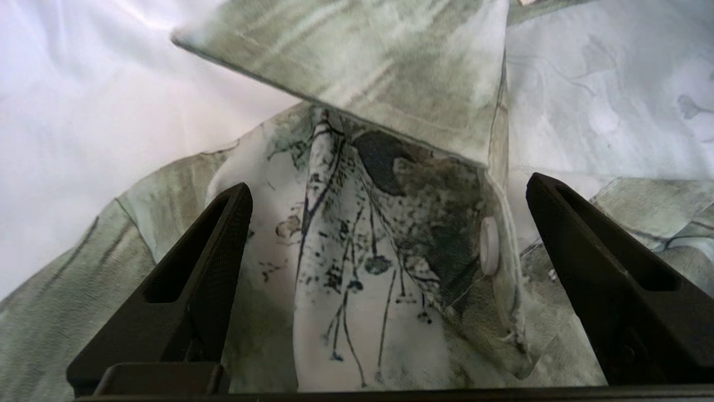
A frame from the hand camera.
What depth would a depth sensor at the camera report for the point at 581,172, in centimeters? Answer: The distance between the lens and the point at 581,172 is 15.0 cm.
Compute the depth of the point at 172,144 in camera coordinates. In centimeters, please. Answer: The depth of the point at 172,144 is 14.7 cm.
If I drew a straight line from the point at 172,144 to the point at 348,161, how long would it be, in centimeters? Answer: Between the point at 172,144 and the point at 348,161, the distance is 8.1 cm.
